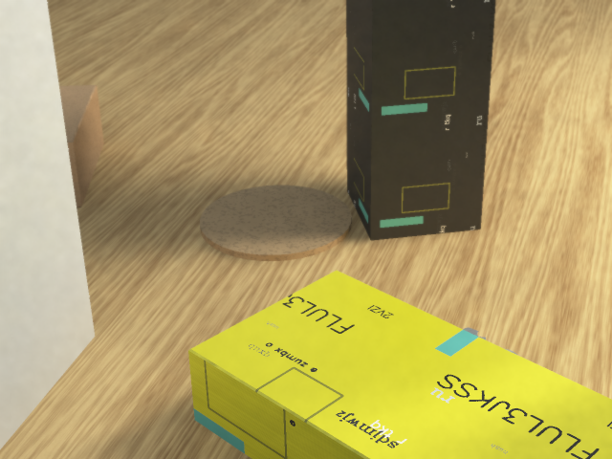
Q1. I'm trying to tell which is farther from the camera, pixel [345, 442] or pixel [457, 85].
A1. Comparing pixel [345, 442] with pixel [457, 85], the object at greater depth is pixel [457, 85].

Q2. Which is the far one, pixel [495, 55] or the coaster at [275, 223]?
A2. Of pixel [495, 55] and the coaster at [275, 223], the one with the larger depth is pixel [495, 55].

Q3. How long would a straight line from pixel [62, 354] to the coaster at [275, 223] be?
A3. Measured point to point, pixel [62, 354] and the coaster at [275, 223] are 172 millimeters apart.

